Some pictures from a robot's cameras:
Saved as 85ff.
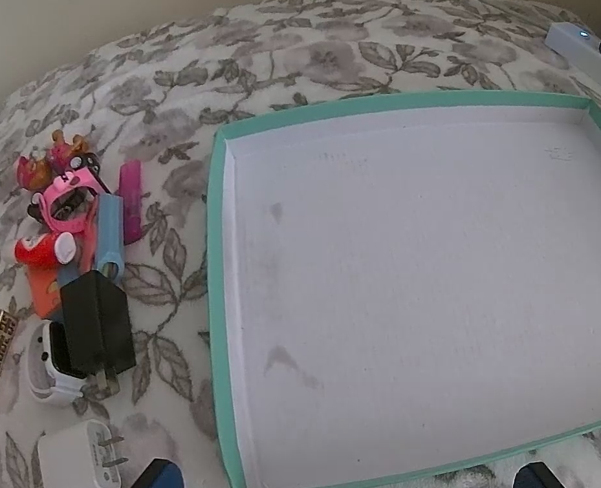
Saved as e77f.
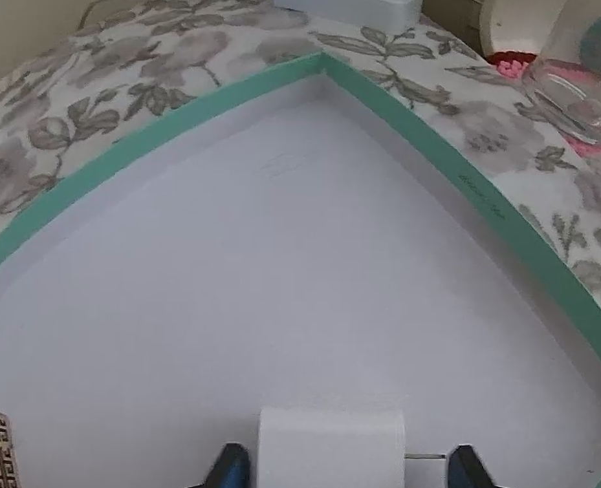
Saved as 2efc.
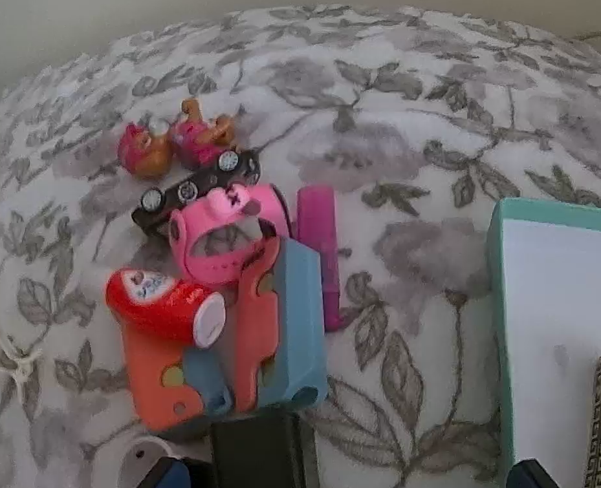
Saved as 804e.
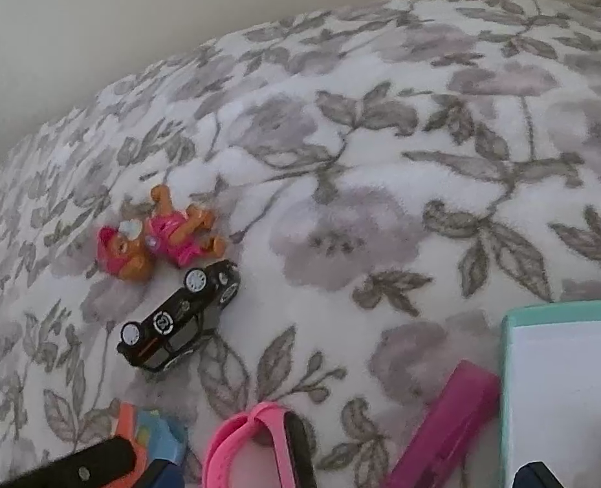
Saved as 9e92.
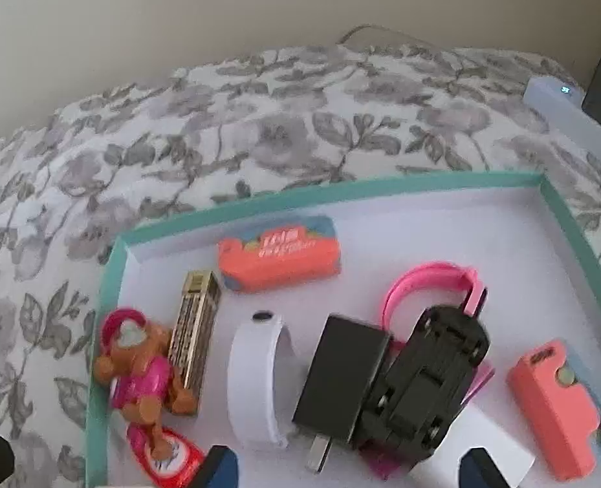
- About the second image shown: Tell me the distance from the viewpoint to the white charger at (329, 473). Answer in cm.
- 9.3 cm
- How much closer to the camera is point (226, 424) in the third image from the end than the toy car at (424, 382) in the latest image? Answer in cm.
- 3.7 cm
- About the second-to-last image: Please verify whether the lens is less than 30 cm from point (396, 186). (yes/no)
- yes
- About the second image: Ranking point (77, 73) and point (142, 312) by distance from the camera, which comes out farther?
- point (77, 73)
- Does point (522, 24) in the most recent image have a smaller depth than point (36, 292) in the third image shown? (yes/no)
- no
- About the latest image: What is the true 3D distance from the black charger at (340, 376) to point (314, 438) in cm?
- 4.5 cm
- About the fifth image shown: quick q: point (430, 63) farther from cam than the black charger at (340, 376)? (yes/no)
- yes
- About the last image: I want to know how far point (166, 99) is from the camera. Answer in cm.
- 42.0 cm
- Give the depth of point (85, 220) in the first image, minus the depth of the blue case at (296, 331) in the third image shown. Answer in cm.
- 13.1 cm
